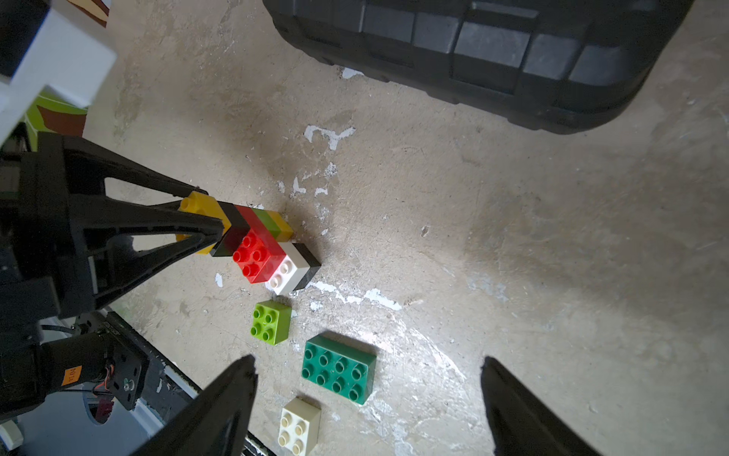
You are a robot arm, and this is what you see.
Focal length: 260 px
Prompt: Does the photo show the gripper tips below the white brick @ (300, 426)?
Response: No.

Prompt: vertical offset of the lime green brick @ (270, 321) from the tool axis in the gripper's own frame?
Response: Down by 4.0 inches.

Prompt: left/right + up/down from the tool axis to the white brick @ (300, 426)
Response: Left by 2.3 inches, down by 6.5 inches.

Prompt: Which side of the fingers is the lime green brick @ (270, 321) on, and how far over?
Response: Left by 3.6 inches.

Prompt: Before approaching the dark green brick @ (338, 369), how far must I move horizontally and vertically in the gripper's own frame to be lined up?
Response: Left by 0.9 inches, down by 4.4 inches.

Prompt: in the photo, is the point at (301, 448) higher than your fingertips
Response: No.

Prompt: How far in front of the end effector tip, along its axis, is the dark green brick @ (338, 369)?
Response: About 3.3 inches.

